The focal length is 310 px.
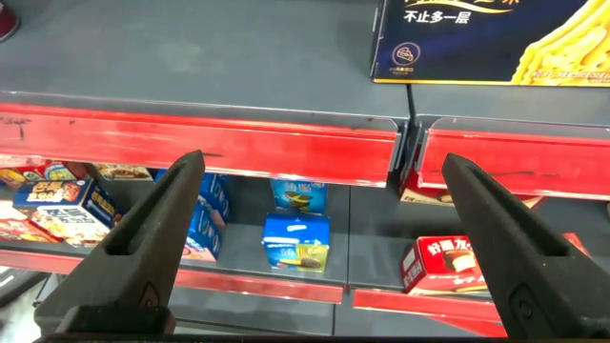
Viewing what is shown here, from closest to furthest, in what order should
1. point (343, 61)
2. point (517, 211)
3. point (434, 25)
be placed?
point (517, 211) → point (434, 25) → point (343, 61)

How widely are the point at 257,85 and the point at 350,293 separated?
43.2 cm

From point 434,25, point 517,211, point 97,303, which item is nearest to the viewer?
point 97,303

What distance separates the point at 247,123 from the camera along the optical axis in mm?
204

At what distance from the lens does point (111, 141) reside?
22.1cm

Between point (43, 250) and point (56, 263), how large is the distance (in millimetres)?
35

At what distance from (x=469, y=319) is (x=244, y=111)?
0.511 metres

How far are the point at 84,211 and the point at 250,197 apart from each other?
26.9 cm

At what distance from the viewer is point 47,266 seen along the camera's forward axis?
0.606 meters

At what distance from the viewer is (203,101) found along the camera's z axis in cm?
20.8

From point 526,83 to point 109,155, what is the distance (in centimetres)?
29.1

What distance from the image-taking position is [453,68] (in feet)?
0.640

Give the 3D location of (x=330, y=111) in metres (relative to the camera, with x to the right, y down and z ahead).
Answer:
(0.017, -0.037, 0.197)

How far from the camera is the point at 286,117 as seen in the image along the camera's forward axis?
20.2 cm

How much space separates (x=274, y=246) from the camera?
0.482m

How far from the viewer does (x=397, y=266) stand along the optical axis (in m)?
0.525

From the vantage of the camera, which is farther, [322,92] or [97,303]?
[322,92]

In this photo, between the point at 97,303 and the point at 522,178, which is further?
the point at 522,178

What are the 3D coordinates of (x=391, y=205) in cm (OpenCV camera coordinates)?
(16.4, 6.5, 58.3)

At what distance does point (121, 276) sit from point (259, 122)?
145 mm

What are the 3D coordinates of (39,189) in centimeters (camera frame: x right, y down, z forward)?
(-41.7, 2.9, 48.8)

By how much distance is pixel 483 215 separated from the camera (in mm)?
96

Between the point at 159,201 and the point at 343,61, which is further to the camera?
the point at 343,61
